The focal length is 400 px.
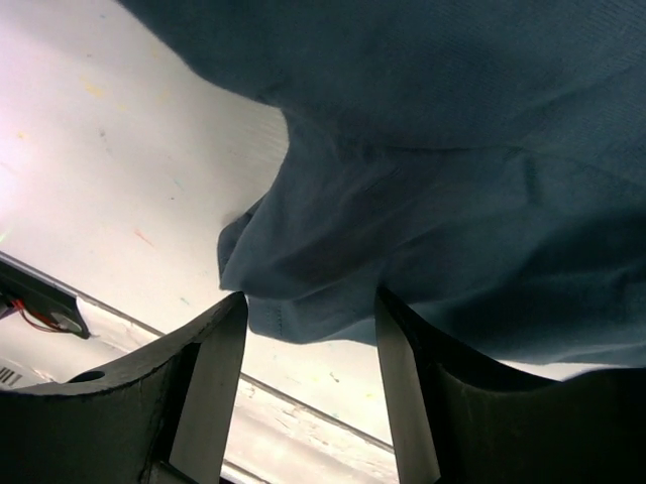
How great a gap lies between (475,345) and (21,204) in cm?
26.7

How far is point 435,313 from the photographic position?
0.142 meters

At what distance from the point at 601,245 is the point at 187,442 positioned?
112 millimetres

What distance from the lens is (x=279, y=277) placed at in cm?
14.2

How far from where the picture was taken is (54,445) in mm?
50

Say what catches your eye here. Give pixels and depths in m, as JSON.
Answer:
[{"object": "shirt", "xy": [424, 182], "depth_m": 0.103}]

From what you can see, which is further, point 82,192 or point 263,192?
point 82,192

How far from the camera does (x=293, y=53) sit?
8.6 centimetres

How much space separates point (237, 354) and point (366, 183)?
72 millimetres

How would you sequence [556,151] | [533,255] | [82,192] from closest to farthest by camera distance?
[556,151] → [533,255] → [82,192]

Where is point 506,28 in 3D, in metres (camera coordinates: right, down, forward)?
(0.034, -0.040, 0.073)

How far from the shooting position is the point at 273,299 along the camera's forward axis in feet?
0.507

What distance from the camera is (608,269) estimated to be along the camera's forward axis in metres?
0.102

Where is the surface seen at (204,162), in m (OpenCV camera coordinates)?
(-0.046, -0.031, 0.152)

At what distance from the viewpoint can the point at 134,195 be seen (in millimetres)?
187

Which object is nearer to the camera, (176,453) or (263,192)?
(176,453)

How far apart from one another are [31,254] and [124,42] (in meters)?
0.248

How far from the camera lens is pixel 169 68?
0.411 ft
